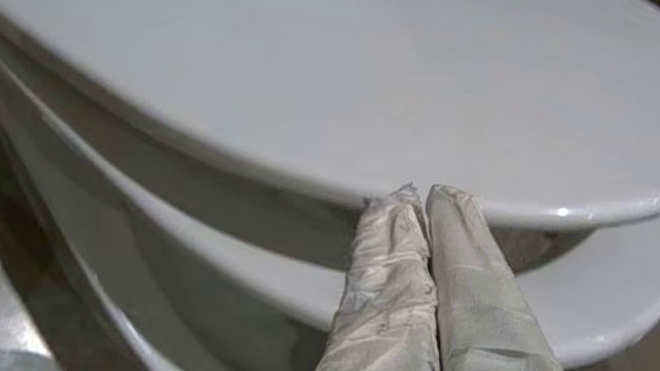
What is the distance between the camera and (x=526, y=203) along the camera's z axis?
10.01 inches

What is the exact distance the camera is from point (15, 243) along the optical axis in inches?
34.43

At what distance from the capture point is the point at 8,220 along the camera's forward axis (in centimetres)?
87.9

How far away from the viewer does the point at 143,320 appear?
20.35 inches

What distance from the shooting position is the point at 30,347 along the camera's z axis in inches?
33.22

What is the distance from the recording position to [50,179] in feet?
1.72

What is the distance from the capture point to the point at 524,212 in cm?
25.4
